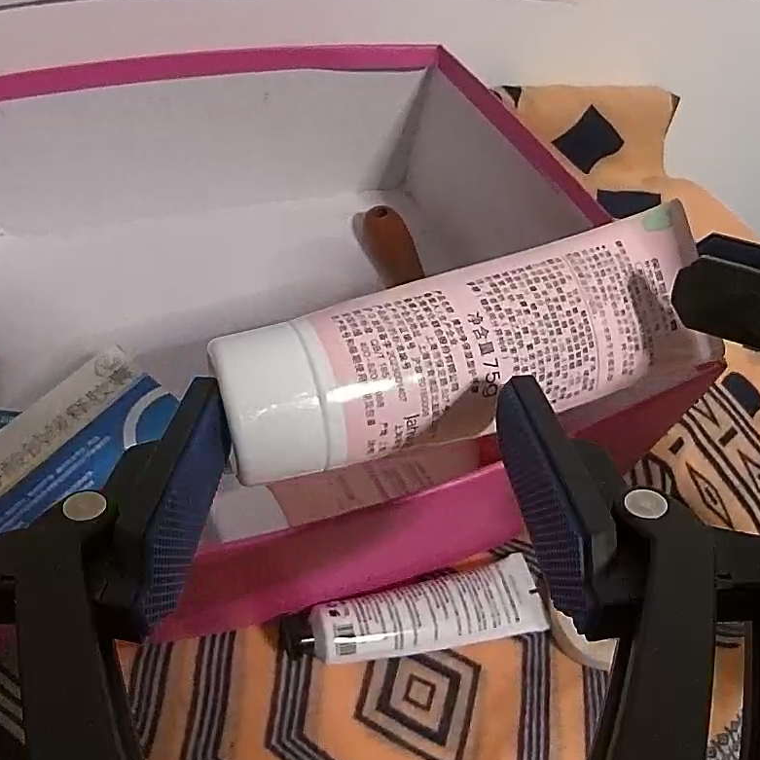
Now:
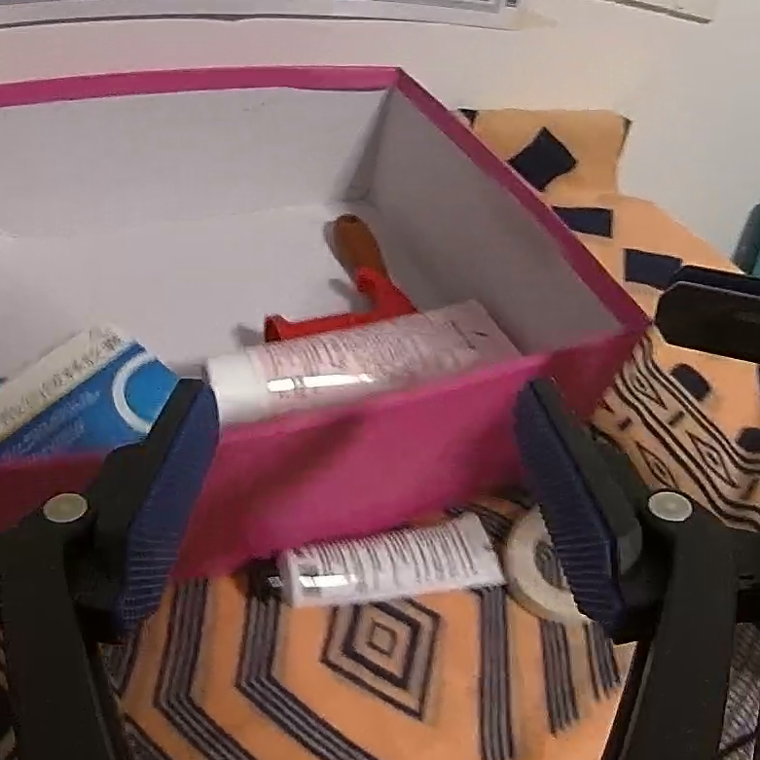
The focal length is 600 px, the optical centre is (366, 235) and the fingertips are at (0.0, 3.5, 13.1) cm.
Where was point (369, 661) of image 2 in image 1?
[404, 716]
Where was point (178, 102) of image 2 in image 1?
[192, 89]
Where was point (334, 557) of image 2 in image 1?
[371, 613]
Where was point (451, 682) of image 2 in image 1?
[489, 735]
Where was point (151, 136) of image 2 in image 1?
[163, 126]
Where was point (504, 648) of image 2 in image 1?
[546, 697]
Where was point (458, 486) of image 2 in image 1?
[503, 522]
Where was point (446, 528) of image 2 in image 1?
[489, 572]
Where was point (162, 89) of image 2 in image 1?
[173, 74]
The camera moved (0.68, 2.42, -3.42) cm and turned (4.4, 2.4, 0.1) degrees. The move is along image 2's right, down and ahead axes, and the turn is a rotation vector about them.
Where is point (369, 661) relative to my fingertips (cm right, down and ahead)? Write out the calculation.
Match in image 1: (404, 716)
Lens distortion: too large to triangulate
Estimated depth ≈ 18.6 cm
Right of the camera ≈ 0.1 cm
Down from the camera ≈ 16.1 cm
From the fingertips = (right, down, depth) - fingertips = (0.1, 16.1, 18.6) - (0.0, 3.5, 13.1) = (0.1, 12.6, 5.5) cm
Between the fingers? no
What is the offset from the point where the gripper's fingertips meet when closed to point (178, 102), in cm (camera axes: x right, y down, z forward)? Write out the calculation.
Match in image 1: (192, 89)
Lens distortion: small
Without the rotation = (192, 89) rotated by (-4.4, -2.4, -0.1) degrees = (167, 136)
Shift in y = 136 - 102 = 34 px
Pixels from centre = 136 - 235 = -99 px
Depth = (focal length × move down - pixels from centre × move ahead) / shift = (600 × 2.42 - (-99) × (-3.42)) / 34 = (1452 - 338.58) / 34 = 1113.42 / 34 = 32.7 cm
Right of the camera ≈ -10.8 cm
Down from the camera ≈ -7.6 cm
From the fingertips = (right, down, depth) - fingertips = (-10.8, -7.6, 32.7) - (0.0, 3.5, 13.1) = (-10.8, -11.1, 19.6) cm
Between the fingers? no
